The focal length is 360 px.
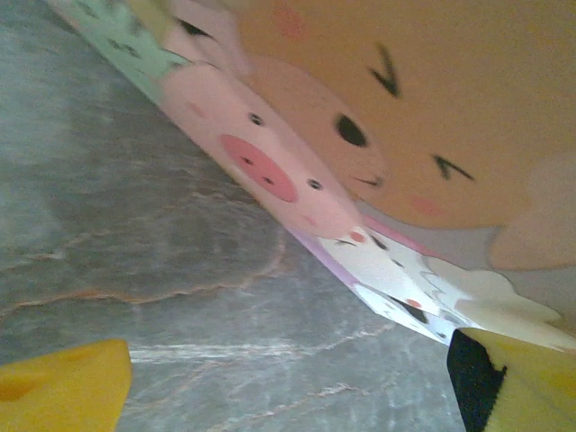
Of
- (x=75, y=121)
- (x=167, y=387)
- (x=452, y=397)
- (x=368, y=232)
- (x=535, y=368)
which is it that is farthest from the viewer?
(x=452, y=397)

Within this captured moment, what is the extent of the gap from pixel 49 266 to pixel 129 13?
0.270 feet

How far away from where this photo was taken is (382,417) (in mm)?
192

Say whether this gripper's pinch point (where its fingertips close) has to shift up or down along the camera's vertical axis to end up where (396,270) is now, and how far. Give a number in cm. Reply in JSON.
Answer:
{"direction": "up", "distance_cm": 1.9}

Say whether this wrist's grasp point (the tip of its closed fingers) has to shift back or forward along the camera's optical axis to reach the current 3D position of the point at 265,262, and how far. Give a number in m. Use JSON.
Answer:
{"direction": "forward", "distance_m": 0.057}

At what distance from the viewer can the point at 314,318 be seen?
16.5cm

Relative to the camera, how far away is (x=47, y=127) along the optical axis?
0.365 ft

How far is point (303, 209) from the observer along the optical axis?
0.11 meters

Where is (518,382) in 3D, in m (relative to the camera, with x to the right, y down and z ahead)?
(0.044, 0.031, 0.066)

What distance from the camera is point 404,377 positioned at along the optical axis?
0.20 m

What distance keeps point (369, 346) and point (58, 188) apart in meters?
0.16

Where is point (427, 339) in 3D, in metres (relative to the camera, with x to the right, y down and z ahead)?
(0.084, 0.071, 0.204)

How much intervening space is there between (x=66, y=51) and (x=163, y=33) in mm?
55

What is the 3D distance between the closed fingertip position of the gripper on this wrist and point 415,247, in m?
0.04

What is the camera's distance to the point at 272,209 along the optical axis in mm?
140

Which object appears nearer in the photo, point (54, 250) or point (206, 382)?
point (54, 250)

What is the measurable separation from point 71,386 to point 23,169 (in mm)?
73

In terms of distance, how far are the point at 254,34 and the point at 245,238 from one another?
0.312 ft

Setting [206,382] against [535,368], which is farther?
[206,382]

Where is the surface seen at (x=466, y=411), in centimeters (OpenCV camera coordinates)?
(4.5, 4.8, 8.6)

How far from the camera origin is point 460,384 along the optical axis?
0.09m

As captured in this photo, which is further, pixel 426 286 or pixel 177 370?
pixel 177 370

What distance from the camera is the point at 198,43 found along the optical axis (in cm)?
7.3

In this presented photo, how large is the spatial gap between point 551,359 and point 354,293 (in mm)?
106

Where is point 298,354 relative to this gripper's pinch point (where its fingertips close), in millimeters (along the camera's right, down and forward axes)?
(6, 29, 69)

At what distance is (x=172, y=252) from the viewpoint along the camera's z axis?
13.3cm

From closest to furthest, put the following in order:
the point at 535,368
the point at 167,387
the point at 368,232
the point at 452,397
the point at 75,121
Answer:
the point at 535,368
the point at 368,232
the point at 75,121
the point at 167,387
the point at 452,397
